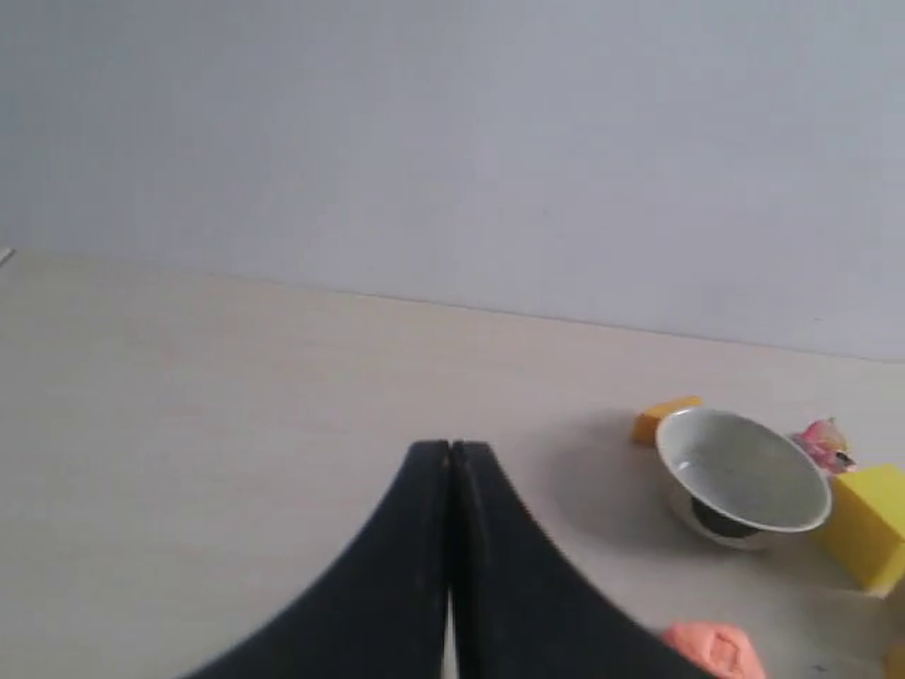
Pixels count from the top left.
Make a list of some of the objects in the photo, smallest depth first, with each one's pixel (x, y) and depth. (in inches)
- brown object: [724, 651]; 17.1 in
- yellow block: [864, 531]; 20.0 in
- pink object: [823, 442]; 22.6 in
- yellow block: [645, 426]; 23.6 in

